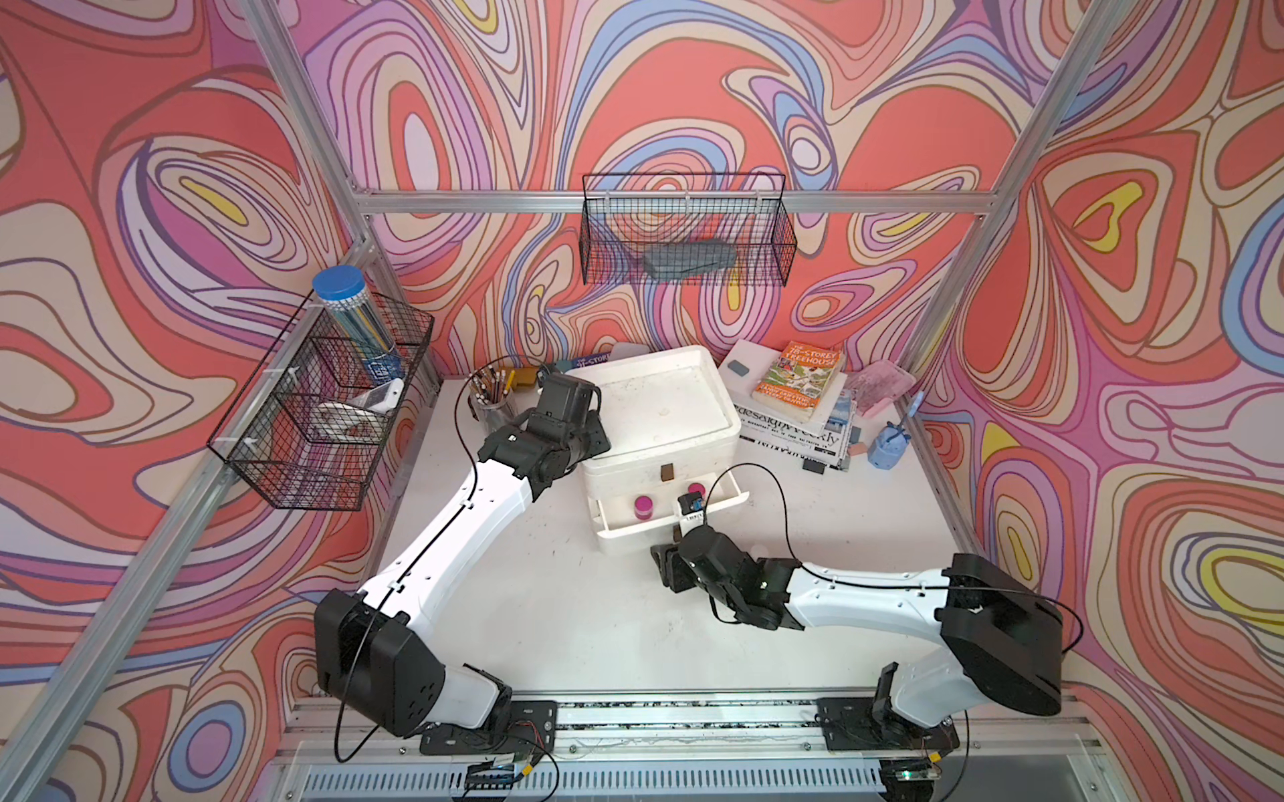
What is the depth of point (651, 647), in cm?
83.0
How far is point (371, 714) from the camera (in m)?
0.42
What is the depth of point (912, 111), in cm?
81.8
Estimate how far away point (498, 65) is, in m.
0.77
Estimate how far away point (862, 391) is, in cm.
118.8
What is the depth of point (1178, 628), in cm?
62.2
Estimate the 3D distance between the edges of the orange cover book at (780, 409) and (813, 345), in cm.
19.9
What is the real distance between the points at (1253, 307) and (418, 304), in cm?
129.3
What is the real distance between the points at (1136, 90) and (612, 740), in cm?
118.4
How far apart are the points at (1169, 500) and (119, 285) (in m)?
1.26
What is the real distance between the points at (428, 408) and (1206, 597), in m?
1.37
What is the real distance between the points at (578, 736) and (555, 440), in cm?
48.1
